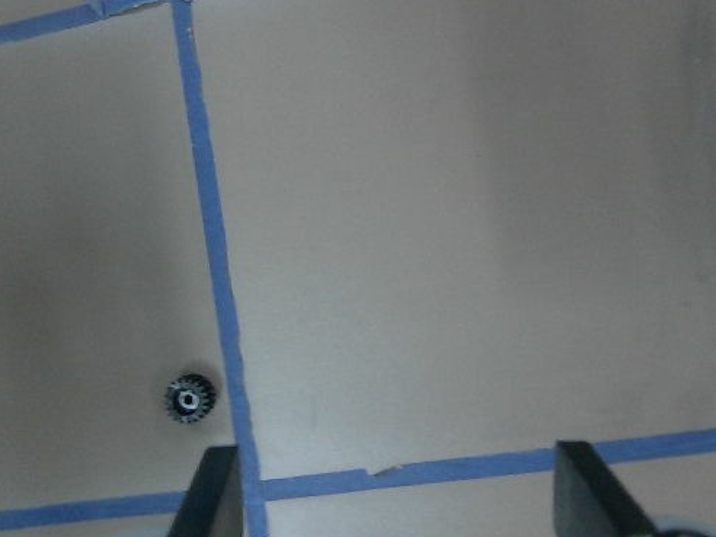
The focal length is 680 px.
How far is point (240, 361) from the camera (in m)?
0.316
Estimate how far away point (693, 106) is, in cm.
28.5
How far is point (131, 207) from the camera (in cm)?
32.4
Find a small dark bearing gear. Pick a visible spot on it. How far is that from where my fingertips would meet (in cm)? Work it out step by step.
Where the fingertips would meet: at (394, 472), depth ≈ 16.0 cm
Small dark bearing gear: at (191, 392), depth ≈ 31.5 cm
Forward = object depth - fingertip depth = 31.5 - 16.0 = 15.5 cm
Right of the fingertips ≈ -8.3 cm
Down from the fingertips ≈ 1.9 cm
Total distance = √(forward² + right² + down²) = √(15.5² + (-8.3)² + 1.9²) = 17.7 cm
